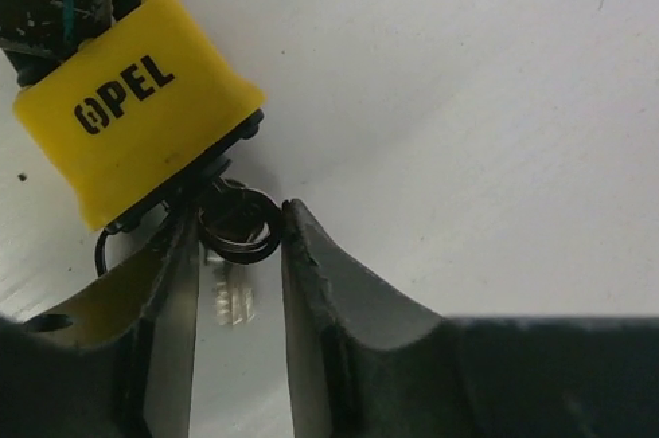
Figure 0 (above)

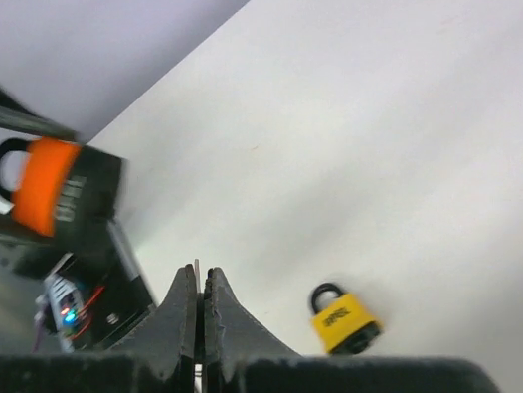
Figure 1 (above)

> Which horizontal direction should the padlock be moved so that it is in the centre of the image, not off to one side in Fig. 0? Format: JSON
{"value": "right"}
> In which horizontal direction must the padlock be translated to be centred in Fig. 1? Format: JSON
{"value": "left"}
